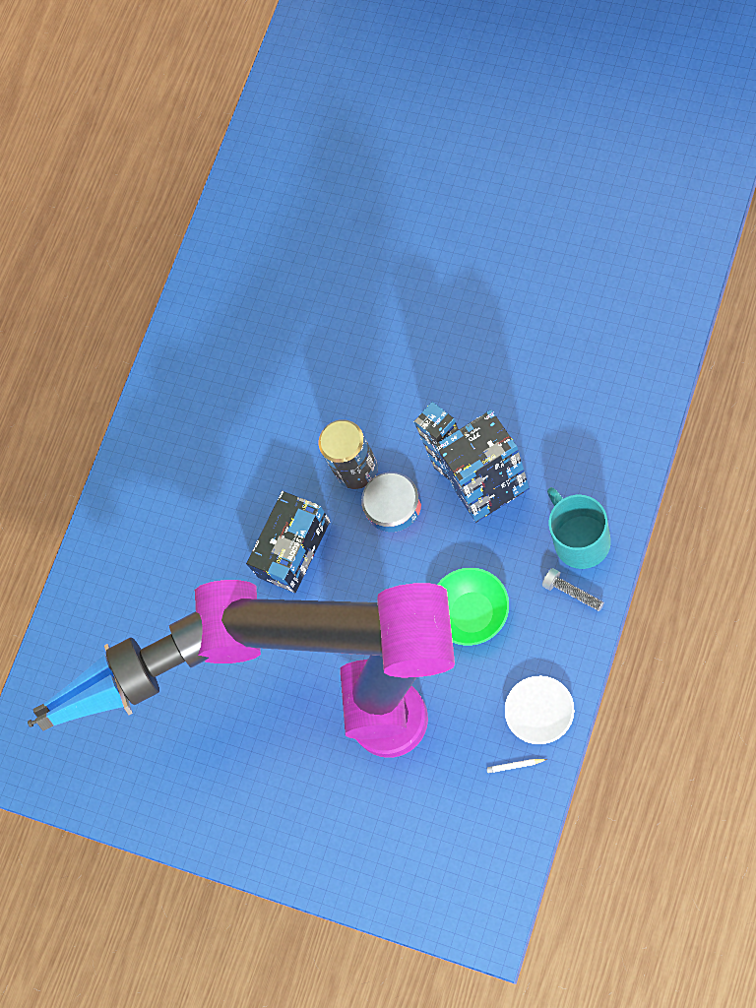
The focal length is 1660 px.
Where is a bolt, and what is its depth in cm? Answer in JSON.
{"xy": [570, 590], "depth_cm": 235.5}
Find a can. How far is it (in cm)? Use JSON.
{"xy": [391, 501], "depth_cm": 243.5}
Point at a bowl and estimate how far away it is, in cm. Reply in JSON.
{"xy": [474, 604], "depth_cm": 239.1}
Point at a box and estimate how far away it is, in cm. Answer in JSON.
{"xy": [482, 466], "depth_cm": 227.3}
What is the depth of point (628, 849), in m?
2.937
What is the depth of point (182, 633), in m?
2.167
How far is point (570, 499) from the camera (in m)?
2.334
